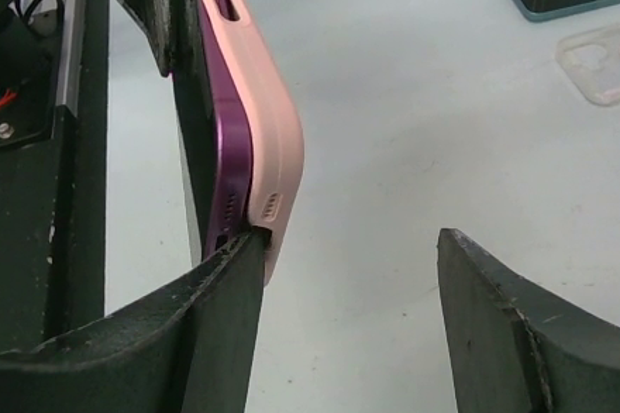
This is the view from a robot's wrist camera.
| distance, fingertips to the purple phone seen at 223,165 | 4 centimeters |
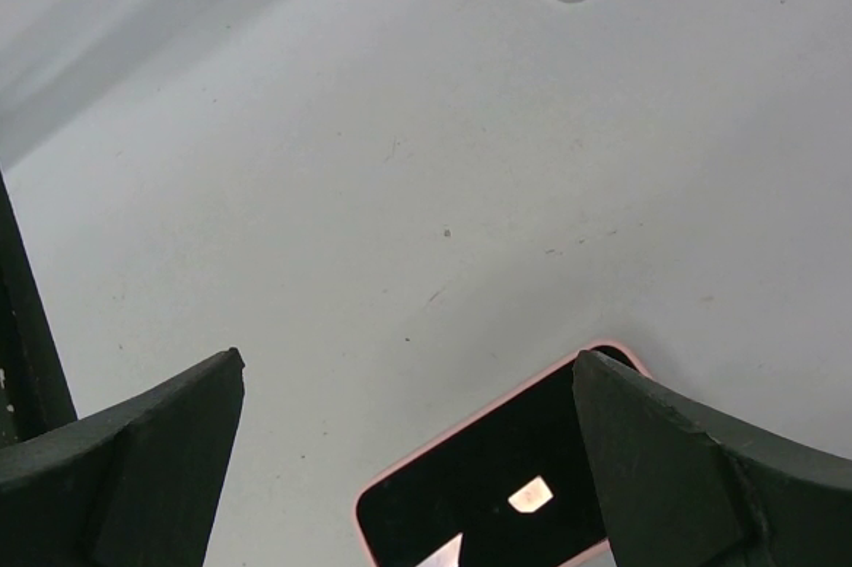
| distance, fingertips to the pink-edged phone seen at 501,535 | 14 centimeters |
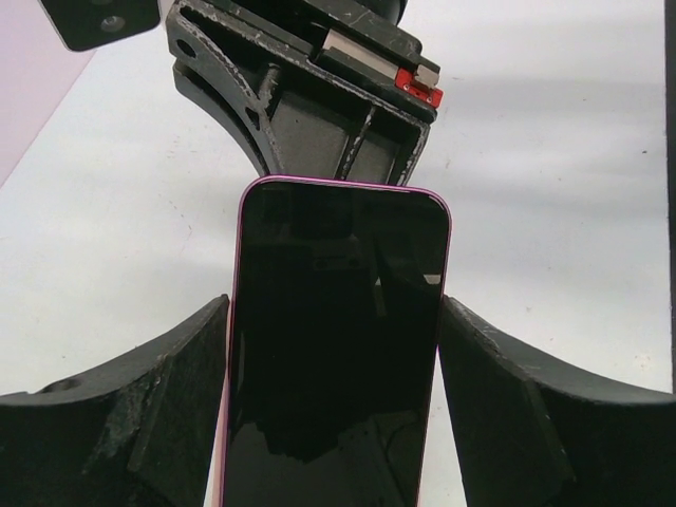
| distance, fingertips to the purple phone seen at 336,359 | 2 centimeters |
